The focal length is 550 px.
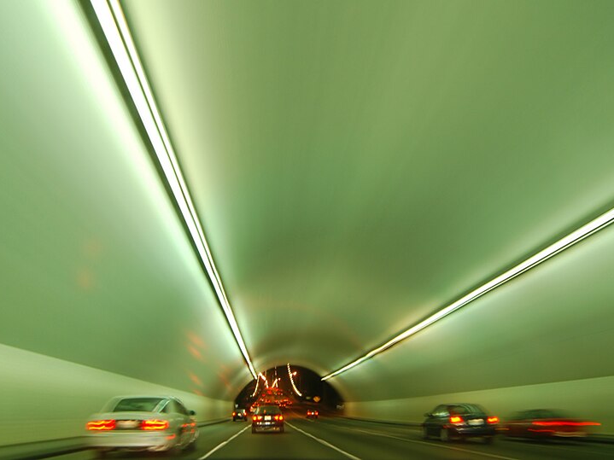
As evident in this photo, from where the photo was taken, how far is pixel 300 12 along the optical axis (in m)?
8.16

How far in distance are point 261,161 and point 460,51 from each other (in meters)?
5.27

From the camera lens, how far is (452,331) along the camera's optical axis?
87.3 feet

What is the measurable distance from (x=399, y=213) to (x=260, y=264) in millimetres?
7242

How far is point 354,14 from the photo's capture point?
8.33 m

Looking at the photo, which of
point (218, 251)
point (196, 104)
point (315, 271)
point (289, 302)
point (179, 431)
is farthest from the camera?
point (289, 302)

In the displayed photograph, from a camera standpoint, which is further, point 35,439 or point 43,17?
point 35,439

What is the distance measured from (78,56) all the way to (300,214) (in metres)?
9.32

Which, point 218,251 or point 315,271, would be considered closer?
point 218,251

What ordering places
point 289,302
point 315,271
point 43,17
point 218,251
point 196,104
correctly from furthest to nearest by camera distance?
point 289,302, point 315,271, point 218,251, point 196,104, point 43,17

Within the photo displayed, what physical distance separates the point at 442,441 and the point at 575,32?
1819cm

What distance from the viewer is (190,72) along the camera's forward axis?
9237 mm

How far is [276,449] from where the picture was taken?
15.9m

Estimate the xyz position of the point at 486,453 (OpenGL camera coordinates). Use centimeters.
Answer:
(487, -609, -1513)

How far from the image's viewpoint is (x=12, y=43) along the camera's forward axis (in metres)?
7.00

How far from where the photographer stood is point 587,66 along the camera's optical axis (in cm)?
937

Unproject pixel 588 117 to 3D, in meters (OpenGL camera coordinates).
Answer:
(5.34, 2.14, -10.63)

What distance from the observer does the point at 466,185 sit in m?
13.7

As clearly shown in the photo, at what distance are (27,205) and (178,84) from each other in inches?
133

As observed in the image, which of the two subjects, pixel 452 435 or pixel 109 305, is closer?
pixel 109 305

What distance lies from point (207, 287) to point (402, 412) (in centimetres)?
2757

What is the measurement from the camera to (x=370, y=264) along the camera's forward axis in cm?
2109

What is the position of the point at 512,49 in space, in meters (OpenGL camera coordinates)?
(3.33, 2.92, -9.02)
